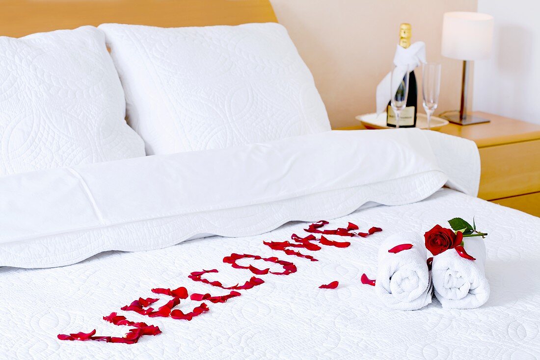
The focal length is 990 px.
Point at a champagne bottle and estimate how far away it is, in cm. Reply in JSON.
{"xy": [412, 95], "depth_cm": 310.8}
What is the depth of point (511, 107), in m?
3.474
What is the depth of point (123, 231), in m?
2.209
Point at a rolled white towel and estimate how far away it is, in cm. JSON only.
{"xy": [404, 273], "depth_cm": 196.8}
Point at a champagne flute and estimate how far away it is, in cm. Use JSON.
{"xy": [430, 88], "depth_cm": 300.4}
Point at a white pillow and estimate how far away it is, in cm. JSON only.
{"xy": [214, 86], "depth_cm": 265.9}
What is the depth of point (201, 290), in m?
2.048
